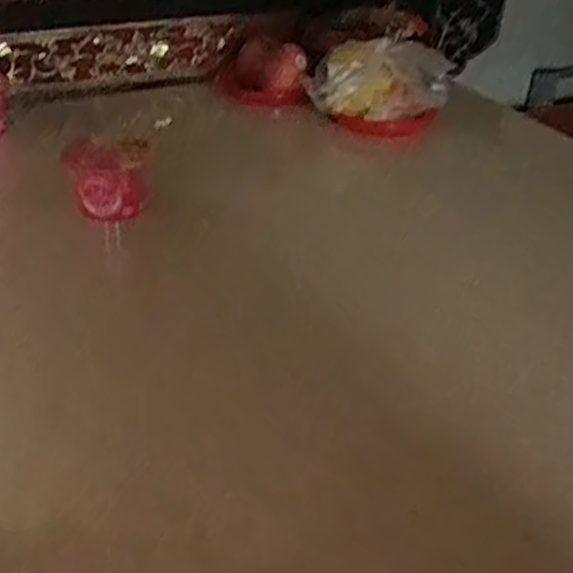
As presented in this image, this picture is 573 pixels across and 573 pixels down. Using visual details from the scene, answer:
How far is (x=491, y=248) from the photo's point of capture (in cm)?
101.4

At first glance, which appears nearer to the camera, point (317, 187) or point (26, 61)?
point (26, 61)

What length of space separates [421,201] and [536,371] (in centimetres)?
29.8

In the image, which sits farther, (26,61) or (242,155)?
(242,155)

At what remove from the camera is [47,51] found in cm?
104.9

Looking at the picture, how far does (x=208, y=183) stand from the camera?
1280 millimetres

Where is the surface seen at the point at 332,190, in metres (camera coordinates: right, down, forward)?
(0.073, -0.152, 1.173)

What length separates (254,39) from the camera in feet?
3.571

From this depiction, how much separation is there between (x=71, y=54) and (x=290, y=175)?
14.86 inches

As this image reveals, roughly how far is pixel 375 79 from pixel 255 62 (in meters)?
0.196

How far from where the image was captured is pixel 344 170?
3.698 ft

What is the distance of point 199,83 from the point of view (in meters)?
1.163

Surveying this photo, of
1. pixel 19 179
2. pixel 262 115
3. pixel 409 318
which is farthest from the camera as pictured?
pixel 409 318

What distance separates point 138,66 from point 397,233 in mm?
479

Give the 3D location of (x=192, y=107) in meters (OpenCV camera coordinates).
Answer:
(-0.152, -0.289, 1.192)

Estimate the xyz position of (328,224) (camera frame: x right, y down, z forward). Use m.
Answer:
(0.070, -0.105, 1.243)

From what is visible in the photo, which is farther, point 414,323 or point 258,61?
point 414,323

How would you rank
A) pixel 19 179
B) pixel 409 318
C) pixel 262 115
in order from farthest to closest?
pixel 409 318, pixel 262 115, pixel 19 179

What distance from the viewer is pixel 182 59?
44.66 inches

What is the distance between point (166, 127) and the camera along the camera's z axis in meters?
1.178

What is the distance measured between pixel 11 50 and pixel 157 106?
0.752ft

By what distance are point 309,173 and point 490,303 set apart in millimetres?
345

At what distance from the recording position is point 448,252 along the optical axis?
1.099 m
